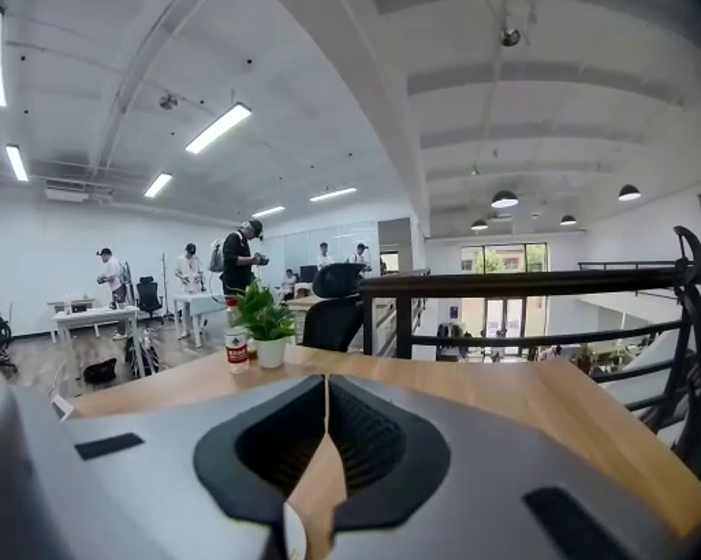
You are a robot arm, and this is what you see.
Is the spot at pixel (x=331, y=101) nearer to the point the photo was taken from than the spot at pixel (x=358, y=165)? (yes/no) -> yes
Estimate the camera's range to the spot at pixel (x=313, y=221). (in m) A rough figure will do. -> 6.3 meters
Depth of the spot at pixel (x=328, y=167) from the viewer in m? A rough figure will do. -> 4.9 meters
How far is the spot at pixel (x=487, y=187) from where the picture was taken in m? A rough figure will do. -> 5.6 meters
